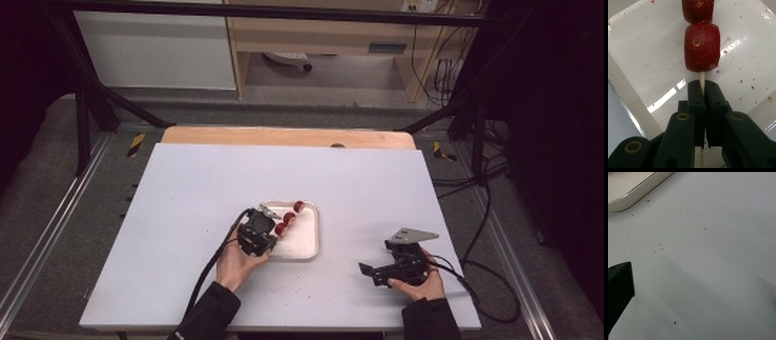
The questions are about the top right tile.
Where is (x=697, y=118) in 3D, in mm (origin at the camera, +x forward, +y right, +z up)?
(77, 3, -17)

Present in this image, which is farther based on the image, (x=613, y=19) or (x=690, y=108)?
(x=613, y=19)

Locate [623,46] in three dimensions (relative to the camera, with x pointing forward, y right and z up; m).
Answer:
(0.121, -0.056, 0.030)

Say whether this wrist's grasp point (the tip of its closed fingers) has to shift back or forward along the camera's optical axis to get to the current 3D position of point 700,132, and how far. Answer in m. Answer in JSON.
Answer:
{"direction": "back", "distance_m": 0.035}

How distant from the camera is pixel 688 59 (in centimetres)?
8.5

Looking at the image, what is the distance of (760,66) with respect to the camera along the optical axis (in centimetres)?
12.2

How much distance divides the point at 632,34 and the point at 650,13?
0.025 m

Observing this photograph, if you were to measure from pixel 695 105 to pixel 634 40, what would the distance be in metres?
0.081

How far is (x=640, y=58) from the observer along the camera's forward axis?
0.119 m

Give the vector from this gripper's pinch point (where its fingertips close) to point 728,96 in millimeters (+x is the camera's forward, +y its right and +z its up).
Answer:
(1, 23, -2)

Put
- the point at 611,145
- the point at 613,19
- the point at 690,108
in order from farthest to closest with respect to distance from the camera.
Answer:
the point at 613,19
the point at 611,145
the point at 690,108

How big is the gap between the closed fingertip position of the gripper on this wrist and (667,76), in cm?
2.7

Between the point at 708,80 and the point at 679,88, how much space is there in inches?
0.90

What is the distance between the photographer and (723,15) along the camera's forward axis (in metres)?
0.132

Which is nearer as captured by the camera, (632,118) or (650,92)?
(632,118)

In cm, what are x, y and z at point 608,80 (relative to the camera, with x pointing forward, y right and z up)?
(9.7, -5.5, 0.2)

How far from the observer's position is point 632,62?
0.118 metres

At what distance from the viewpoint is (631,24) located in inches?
4.95

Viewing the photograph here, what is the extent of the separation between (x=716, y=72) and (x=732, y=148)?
6.5 centimetres

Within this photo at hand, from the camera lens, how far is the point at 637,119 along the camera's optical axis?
0.094 meters

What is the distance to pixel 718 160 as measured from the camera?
0.090 metres

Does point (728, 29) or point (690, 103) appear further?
point (728, 29)

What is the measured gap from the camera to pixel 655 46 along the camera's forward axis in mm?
122

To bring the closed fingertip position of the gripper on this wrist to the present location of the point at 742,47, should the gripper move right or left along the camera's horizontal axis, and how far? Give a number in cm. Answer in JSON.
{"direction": "right", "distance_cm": 3.6}

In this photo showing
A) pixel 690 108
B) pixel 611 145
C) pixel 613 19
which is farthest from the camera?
pixel 613 19

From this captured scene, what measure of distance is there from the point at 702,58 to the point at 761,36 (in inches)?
2.98

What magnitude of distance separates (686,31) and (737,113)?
5.1 cm
